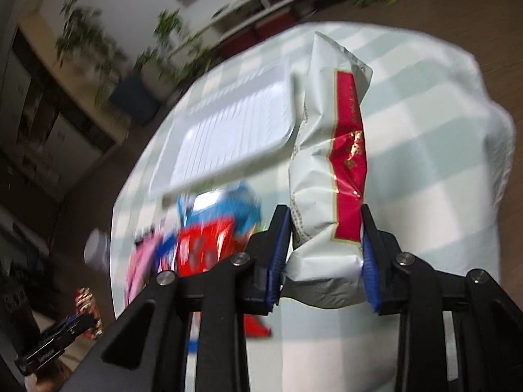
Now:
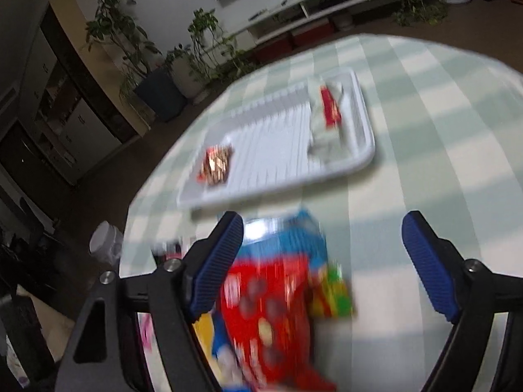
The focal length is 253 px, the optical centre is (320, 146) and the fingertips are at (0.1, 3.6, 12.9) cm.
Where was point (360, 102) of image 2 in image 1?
[287, 89]
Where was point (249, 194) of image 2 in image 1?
[202, 176]
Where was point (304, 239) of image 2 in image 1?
[239, 205]
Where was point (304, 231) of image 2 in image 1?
[240, 199]
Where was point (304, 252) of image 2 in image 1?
[237, 215]
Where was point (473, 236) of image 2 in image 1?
[378, 197]
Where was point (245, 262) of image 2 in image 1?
[194, 227]
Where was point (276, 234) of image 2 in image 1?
[217, 203]
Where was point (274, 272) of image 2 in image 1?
[211, 231]
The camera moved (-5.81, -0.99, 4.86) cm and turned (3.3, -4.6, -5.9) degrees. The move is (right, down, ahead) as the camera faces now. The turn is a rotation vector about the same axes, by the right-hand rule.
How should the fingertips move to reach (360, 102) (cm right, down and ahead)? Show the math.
In image 1: (287, 89)
Lens distortion: small
Corrected for the turn = (287, 89) rotated by (-3.3, 4.6, 5.9) degrees = (313, 102)
Parallax in x = 313 - 360 = -47 px
Pixels from centre = 313 - 320 = -7 px
Depth = (focal length * move right - pixels from centre * move ahead) / parallax = (253 * (-5.81) - (-7) * 4.86) / (-47) = (-1469.93 - (-34.02)) / (-47) = -1435.91 / (-47) = 30.6 cm
Right of the camera ≈ 4.9 cm
Down from the camera ≈ -5.5 cm
Offset = (right, down, depth) - fingertips = (4.9, -5.5, 30.6) - (0.1, 3.6, 12.9) = (4.8, -9.1, 17.7) cm
Between the fingers? no
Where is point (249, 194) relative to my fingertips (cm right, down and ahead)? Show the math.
In image 1: (202, 176)
Lens distortion: too large to triangulate
Estimated depth ≈ 27.3 cm
Right of the camera ≈ -8.0 cm
Down from the camera ≈ 5.4 cm
Offset = (right, down, depth) - fingertips = (-8.0, 5.4, 27.3) - (0.1, 3.6, 12.9) = (-8.1, 1.8, 14.4) cm
Between the fingers? no
